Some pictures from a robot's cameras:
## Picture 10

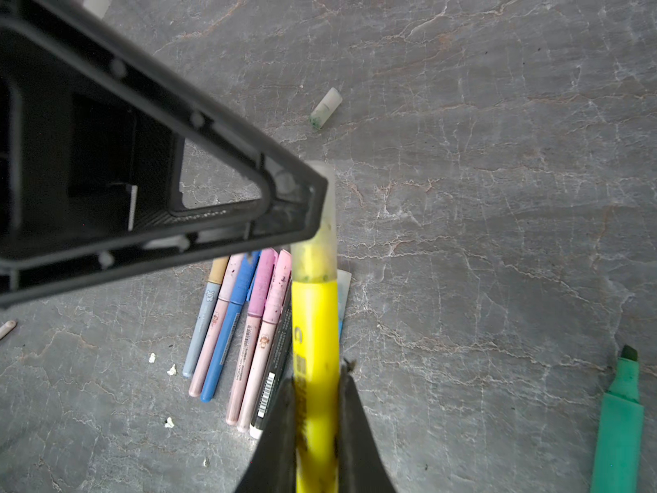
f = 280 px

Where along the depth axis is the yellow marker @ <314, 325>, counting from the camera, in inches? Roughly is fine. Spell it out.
three inches
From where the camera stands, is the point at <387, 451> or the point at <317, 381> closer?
the point at <317, 381>
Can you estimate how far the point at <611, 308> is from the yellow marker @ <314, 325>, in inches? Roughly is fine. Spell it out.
eight inches
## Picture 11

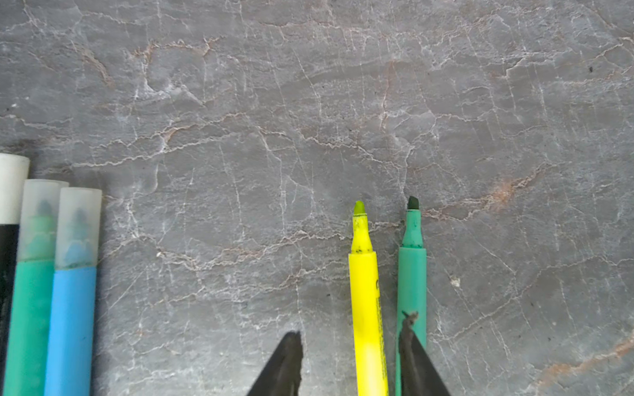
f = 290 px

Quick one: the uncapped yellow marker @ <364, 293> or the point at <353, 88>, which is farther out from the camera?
the point at <353, 88>
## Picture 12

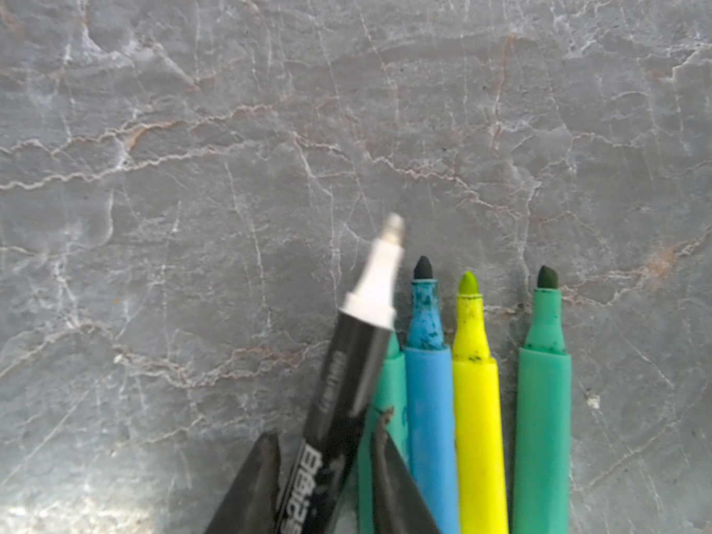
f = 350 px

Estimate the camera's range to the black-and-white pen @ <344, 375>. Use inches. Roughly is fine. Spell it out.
three inches
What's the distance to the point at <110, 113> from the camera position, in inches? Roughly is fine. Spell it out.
four inches
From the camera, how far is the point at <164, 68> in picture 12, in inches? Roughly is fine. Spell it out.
four inches
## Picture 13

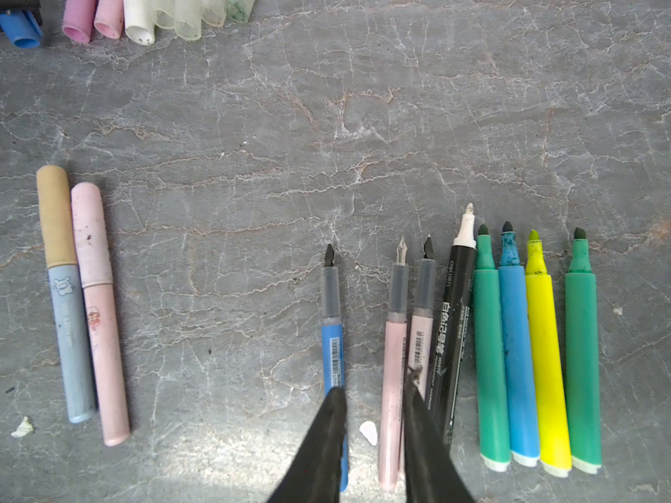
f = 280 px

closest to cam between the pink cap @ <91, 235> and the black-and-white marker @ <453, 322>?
the black-and-white marker
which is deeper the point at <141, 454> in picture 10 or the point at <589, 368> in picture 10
the point at <141, 454> in picture 10
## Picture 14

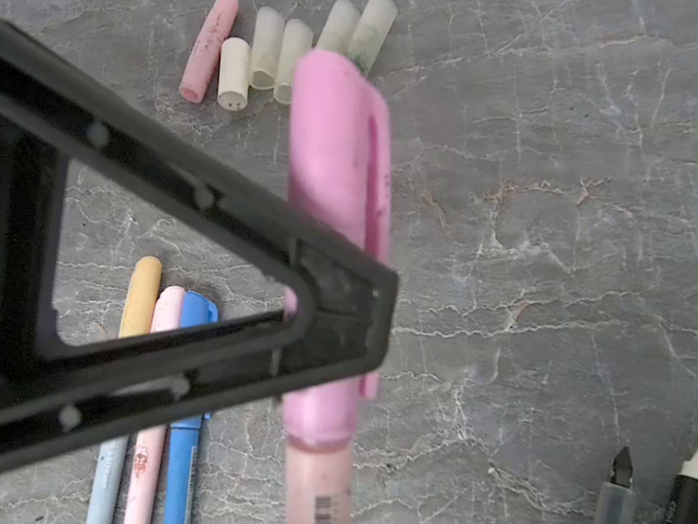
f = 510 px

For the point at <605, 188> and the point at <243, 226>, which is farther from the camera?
the point at <605, 188>
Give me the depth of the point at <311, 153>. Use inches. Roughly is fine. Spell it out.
three inches
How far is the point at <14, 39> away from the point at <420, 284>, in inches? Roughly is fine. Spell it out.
seven inches
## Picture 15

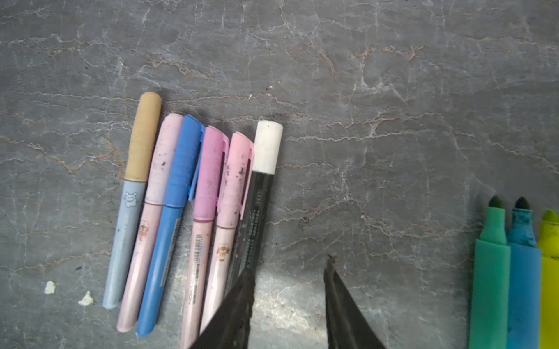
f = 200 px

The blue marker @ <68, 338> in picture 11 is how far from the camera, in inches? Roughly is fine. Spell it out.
six inches
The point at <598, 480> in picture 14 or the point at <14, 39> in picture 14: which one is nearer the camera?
the point at <14, 39> in picture 14
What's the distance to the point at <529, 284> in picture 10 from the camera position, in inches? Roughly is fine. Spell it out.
seven inches
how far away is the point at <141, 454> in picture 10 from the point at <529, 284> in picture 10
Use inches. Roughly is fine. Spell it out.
fourteen inches
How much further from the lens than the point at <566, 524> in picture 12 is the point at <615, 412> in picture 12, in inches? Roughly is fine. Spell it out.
one inch
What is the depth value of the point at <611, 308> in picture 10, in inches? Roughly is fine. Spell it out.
seven inches
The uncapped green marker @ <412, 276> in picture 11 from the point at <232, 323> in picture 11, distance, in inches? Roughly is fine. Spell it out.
four inches
